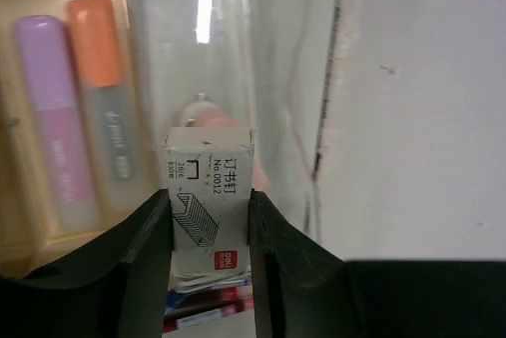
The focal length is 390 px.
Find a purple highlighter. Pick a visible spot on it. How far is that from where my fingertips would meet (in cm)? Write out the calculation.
Where the fingertips would meet: pixel (208, 200), depth ~ 14.9 cm
Purple highlighter: pixel (41, 38), depth ~ 19.1 cm
Ahead = object depth - fingertip depth = 19.1 - 14.9 = 4.2 cm
Right of the fingertips ~ -8.4 cm
Down from the fingertips ~ -7.4 cm
Total distance = sqrt(ahead**2 + right**2 + down**2) = sqrt(4.2**2 + (-8.4)**2 + (-7.4)**2) = 12.0 cm
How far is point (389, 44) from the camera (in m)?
0.25
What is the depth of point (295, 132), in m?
0.26
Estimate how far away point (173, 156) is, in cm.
12.4
